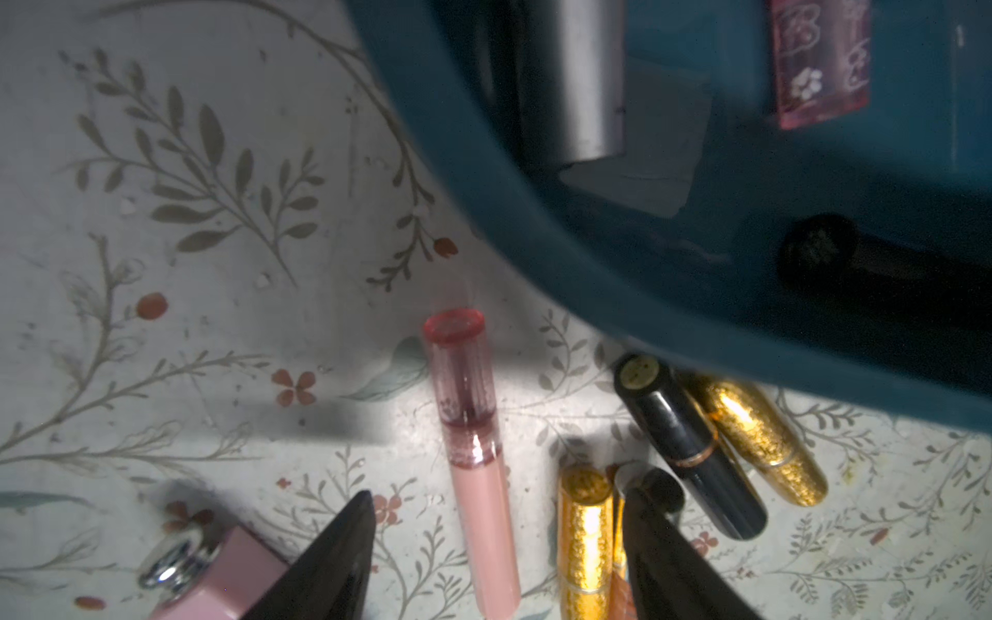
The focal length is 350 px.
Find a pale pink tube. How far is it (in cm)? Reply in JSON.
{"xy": [456, 328], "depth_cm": 9.4}
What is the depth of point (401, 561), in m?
0.12
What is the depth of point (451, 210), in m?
0.09
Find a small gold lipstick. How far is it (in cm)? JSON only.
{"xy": [749, 420], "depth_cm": 11.0}
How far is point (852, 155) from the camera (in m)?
0.10
